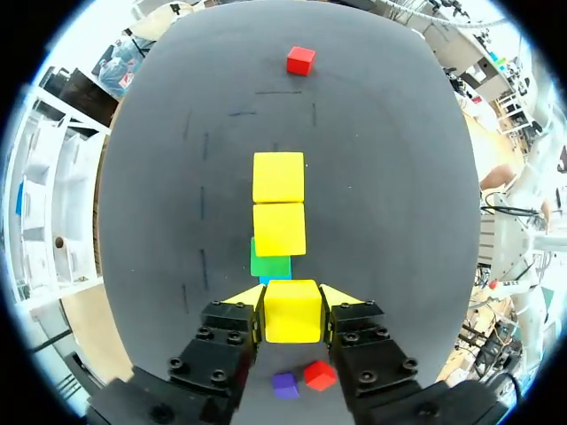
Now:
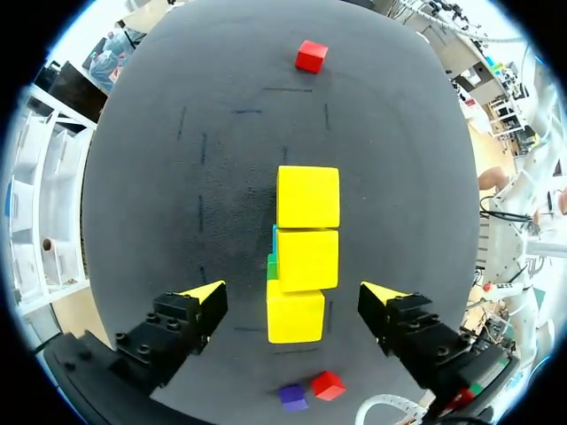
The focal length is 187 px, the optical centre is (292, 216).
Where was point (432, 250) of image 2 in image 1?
[425, 240]
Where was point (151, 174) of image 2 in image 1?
[161, 170]
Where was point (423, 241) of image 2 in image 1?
[414, 231]
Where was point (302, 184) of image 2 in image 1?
[274, 169]
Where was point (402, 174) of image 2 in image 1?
[390, 166]
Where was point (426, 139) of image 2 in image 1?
[417, 132]
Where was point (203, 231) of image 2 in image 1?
[204, 218]
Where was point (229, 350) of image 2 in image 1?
hidden
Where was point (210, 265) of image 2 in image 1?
[210, 248]
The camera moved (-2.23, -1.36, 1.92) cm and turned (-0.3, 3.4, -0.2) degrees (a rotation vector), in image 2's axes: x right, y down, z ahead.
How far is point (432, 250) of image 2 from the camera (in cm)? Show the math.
In image 1: (425, 240)
Lens distortion: too large to triangulate
Depth by eye ~ 20.3 cm
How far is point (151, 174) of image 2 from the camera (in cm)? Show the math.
In image 1: (161, 170)
Lens distortion: too large to triangulate
Depth by eye ~ 15.9 cm
